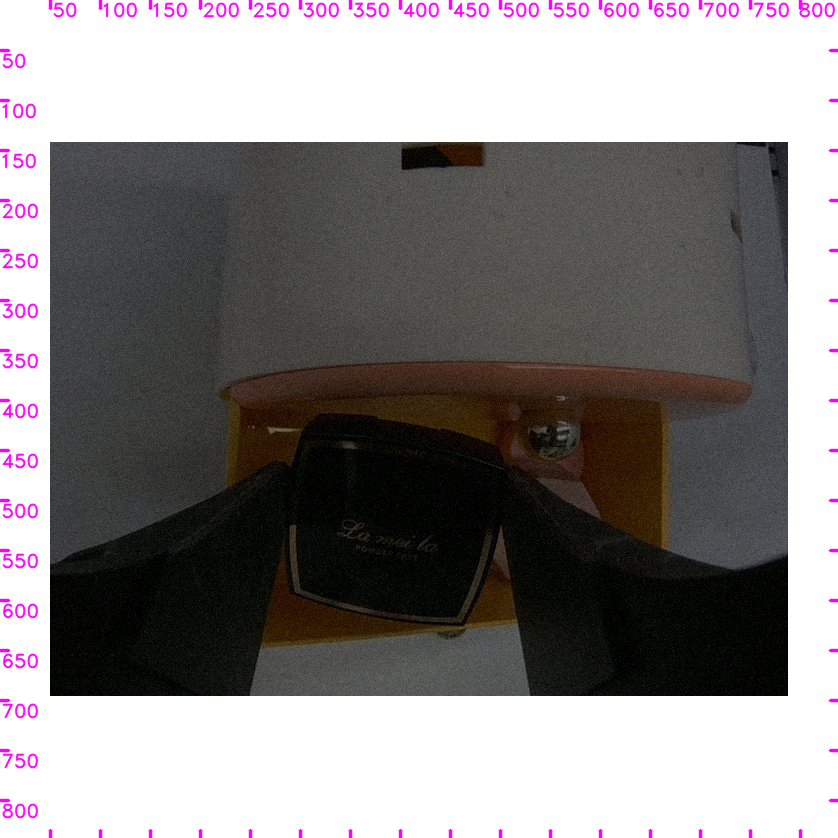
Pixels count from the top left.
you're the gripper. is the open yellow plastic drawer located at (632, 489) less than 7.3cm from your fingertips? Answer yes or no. No.
